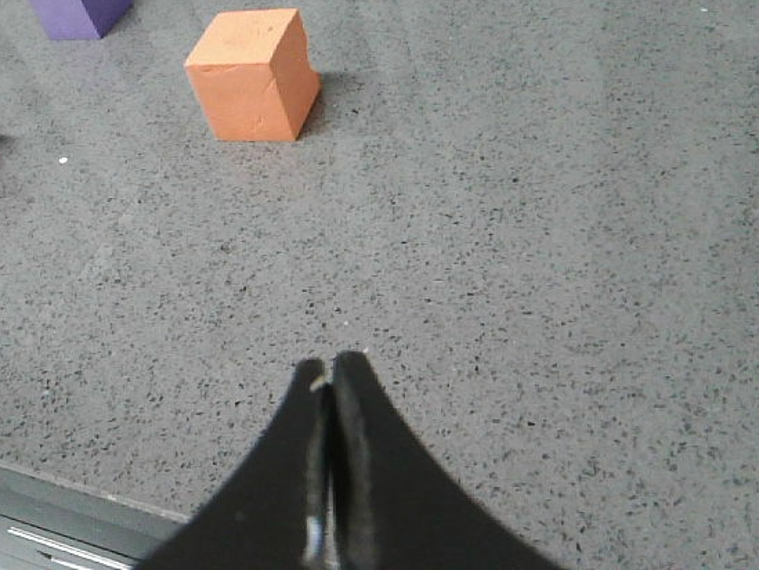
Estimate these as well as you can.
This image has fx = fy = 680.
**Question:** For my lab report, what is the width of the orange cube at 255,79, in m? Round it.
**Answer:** About 0.08 meters

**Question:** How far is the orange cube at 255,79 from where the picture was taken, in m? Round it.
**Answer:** About 0.42 meters

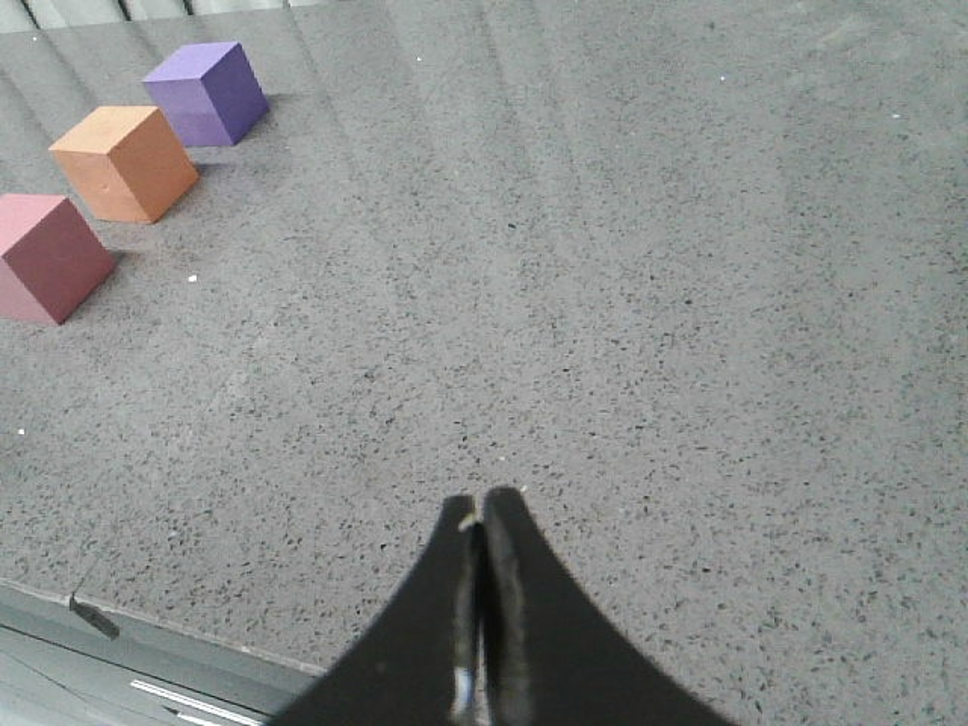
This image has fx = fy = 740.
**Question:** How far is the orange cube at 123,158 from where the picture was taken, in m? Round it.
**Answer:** About 0.52 meters

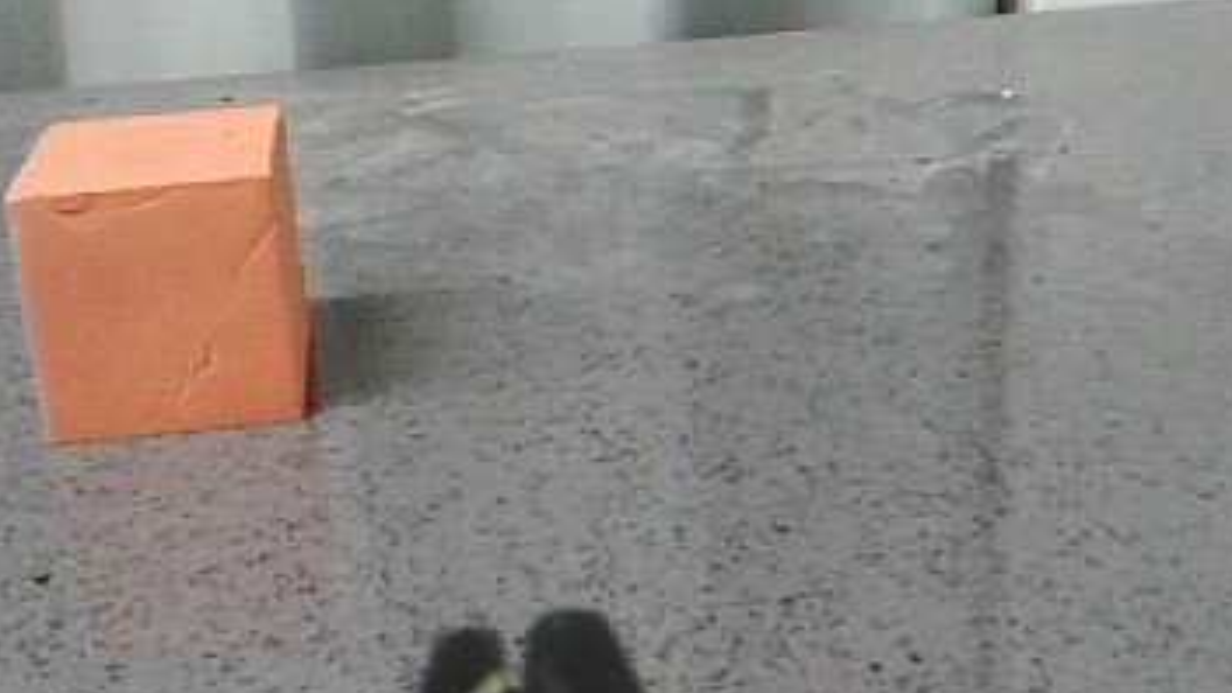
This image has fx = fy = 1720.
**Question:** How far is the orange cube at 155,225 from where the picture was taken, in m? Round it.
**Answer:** About 0.39 meters

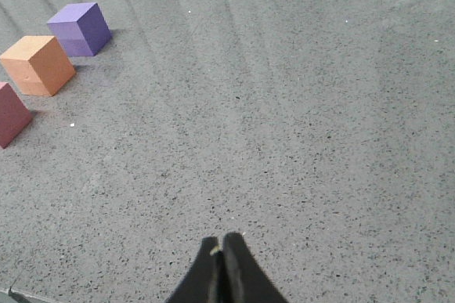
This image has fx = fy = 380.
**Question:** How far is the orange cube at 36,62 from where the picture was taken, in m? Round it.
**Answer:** About 0.52 meters

